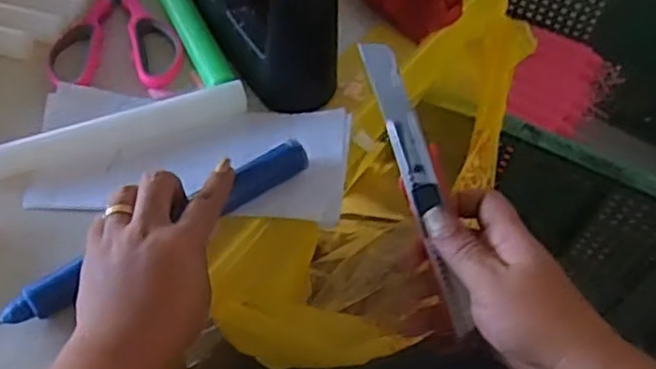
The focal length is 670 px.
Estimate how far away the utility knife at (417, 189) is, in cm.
41.1
